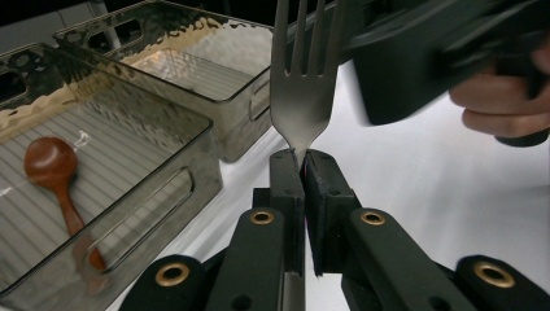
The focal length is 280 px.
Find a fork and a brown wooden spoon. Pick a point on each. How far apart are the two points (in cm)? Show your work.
Fork: pixel (302, 84), depth ≈ 9.8 cm
Brown wooden spoon: pixel (51, 156), depth ≈ 26.0 cm
Offset across the image ≈ 21.9 cm
Depth offset = 26.0 − 9.8 = 16.2 cm
Straight-line distance = √(offset across the image² + depth offset²) = √(21.9² + 16.2²) = 27.2 cm
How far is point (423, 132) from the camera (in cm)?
31.9
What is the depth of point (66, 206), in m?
0.23
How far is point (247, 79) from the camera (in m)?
0.39
